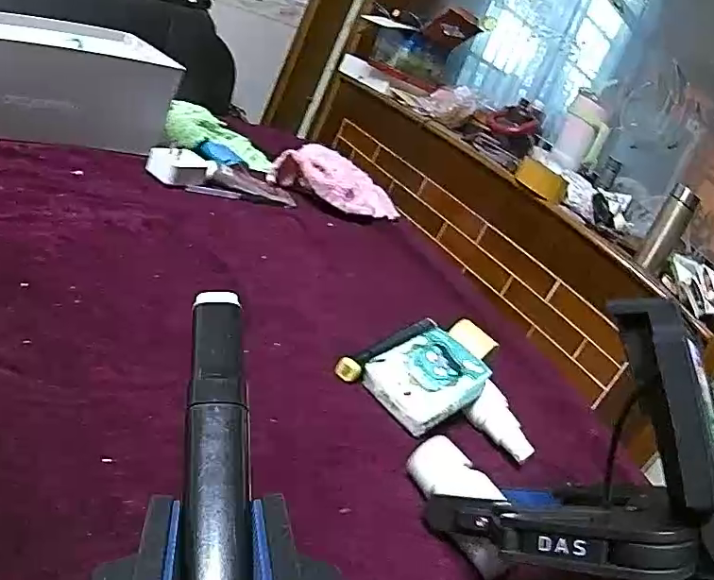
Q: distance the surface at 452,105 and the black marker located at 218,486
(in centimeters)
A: 134.8 cm.
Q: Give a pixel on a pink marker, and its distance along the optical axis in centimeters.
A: Can't see any pink marker.
